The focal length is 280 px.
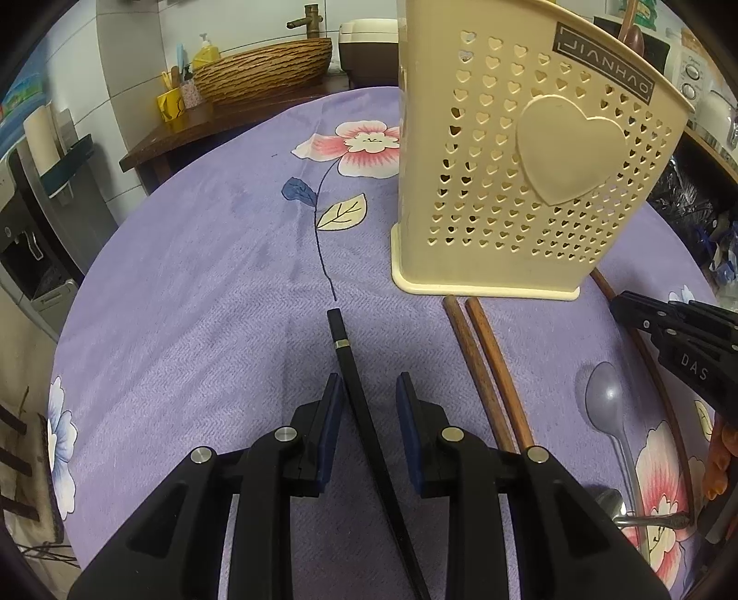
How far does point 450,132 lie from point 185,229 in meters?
0.218

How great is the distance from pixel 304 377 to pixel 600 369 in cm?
15.6

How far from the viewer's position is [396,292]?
159 mm

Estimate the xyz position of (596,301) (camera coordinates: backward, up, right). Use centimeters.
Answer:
(-15.7, 0.6, 16.4)

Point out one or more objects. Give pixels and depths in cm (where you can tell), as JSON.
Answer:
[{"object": "purple spoon", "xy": [604, 402], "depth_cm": 10.8}, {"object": "black chopstick", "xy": [344, 342], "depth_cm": 13.7}, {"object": "metal utensil", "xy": [646, 519]}, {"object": "holder", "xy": [531, 185], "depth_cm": 9.5}, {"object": "wicker basin", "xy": [263, 69]}]

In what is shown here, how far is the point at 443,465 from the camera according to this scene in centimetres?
6.8

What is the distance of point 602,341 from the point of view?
0.139 m

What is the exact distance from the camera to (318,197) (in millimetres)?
210

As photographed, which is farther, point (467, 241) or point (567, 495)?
point (467, 241)

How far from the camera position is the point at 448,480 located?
63 millimetres

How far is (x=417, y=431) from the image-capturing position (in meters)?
0.081

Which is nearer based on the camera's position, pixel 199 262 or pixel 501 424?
pixel 501 424

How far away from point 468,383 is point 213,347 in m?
0.135

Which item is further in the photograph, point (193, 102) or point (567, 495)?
point (193, 102)

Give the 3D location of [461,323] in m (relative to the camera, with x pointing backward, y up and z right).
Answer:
(-0.141, -0.007, 0.047)

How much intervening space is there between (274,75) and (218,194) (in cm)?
47.7

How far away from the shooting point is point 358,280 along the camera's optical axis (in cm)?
16.3

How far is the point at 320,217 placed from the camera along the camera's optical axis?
0.641ft
